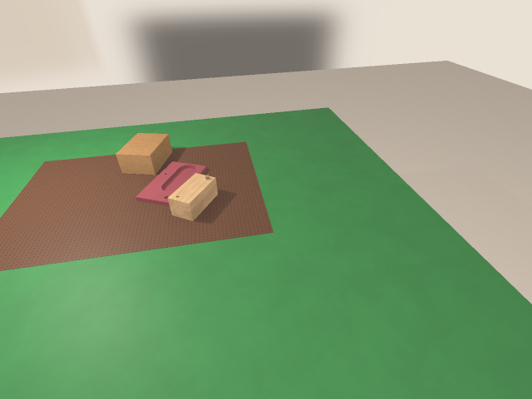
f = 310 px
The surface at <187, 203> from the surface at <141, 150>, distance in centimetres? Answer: 27.9 cm
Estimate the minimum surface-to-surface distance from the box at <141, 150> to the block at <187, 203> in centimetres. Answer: 14.9 cm
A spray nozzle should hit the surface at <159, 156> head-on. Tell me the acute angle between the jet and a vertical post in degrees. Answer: 90 degrees
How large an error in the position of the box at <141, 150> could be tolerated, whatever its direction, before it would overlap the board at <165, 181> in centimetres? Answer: 2.0 cm
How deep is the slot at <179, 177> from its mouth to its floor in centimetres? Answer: 1.0 cm
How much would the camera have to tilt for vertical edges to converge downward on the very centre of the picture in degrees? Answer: 53 degrees
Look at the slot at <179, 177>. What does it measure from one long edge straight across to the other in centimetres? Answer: 5.0 cm
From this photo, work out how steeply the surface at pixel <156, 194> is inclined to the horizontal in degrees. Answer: 0 degrees
